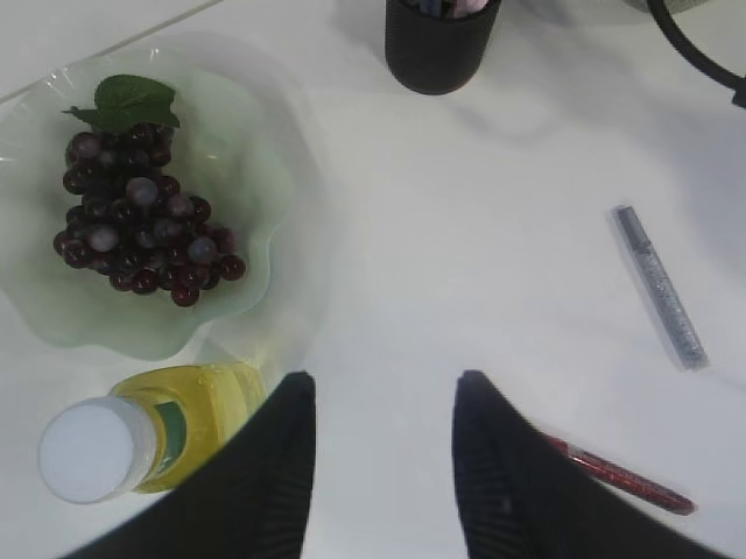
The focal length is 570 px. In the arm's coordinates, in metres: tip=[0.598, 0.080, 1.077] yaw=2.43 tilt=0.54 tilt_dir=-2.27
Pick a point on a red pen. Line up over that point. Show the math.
Red pen: pixel (612, 474)
Spot straight below the gripper: (380, 375)
Gap right in the picture ≈ 0.164 m
Gap up in the picture ≈ -0.067 m
Picture right, in the arm's axes = (cos(yaw), sin(yaw)) = (cos(2.43), sin(2.43)) = (-0.757, 0.653)
Picture up, in the arm's axes = (-sin(yaw), cos(yaw)) = (-0.653, -0.757)
Move = gap right × picture right + gap up × picture up = 0.164 × (-0.757, 0.653) + (-0.067) × (-0.653, -0.757) = (-0.080, 0.158) m
New position = tip + move = (0.598, 0.080) + (-0.080, 0.158) = (0.518, 0.238) m
Length of the move = √((-0.080)² + 0.158²) = 0.177 m
Lined up to begin with (within 0.02 m)? 0.177 ≥ 0.02, so no
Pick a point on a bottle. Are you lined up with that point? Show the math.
Bottle: pixel (138, 439)
Spot straight below the gripper: (380, 375)
Gap right in the picture ≈ -0.097 m
Gap up in the picture ≈ -0.021 m
Picture right, in the arm's axes = (cos(yaw), sin(yaw)) = (cos(2.43), sin(2.43)) = (-0.757, 0.653)
Picture up, in the arm's axes = (-sin(yaw), cos(yaw)) = (-0.653, -0.757)
Move = gap right × picture right + gap up × picture up = -0.097 × (-0.757, 0.653) + (-0.021) × (-0.653, -0.757) = (0.087, -0.047) m
New position = tip + move = (0.598, 0.080) + (0.087, -0.047) = (0.685, 0.033) m
Length of the move = √(0.087² + (-0.047)²) = 0.099 m
Lined up (within 0.02 m)? 0.099 ≥ 0.02, so no
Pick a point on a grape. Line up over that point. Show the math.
Grape: pixel (101, 239)
Spot straight below the gripper: (380, 375)
Gap right in the picture ≈ -0.177 m
Gap up in the picture ≈ 0.085 m
Picture right, in the arm's axes = (cos(yaw), sin(yaw)) = (cos(2.43), sin(2.43)) = (-0.757, 0.653)
Picture up, in the arm's axes = (-sin(yaw), cos(yaw)) = (-0.653, -0.757)
Move = gap right × picture right + gap up × picture up = -0.177 × (-0.757, 0.653) + 0.085 × (-0.653, -0.757) = (0.078, -0.180) m
New position = tip + move = (0.598, 0.080) + (0.078, -0.180) = (0.676, -0.100) m
Length of the move = √(0.078² + (-0.180)²) = 0.196 m
Lined up to begin with (within 0.02 m)? 0.196 ≥ 0.02, so no
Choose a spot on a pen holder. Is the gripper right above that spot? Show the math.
Pen holder: pixel (434, 52)
Spot straight below the gripper: (380, 375)
Gap right in the picture ≈ 0.037 m
Gap up in the picture ≈ 0.226 m
Picture right, in the arm's axes = (cos(yaw), sin(yaw)) = (cos(2.43), sin(2.43)) = (-0.757, 0.653)
Picture up, in the arm's axes = (-sin(yaw), cos(yaw)) = (-0.653, -0.757)
Move = gap right × picture right + gap up × picture up = 0.037 × (-0.757, 0.653) + 0.226 × (-0.653, -0.757) = (-0.176, -0.147) m
New position = tip + move = (0.598, 0.080) + (-0.176, -0.147) = (0.422, -0.067) m
Length of the move = √((-0.176)² + (-0.147)²) = 0.229 m
Lined up (within 0.02 m)? 0.229 ≥ 0.02, so no
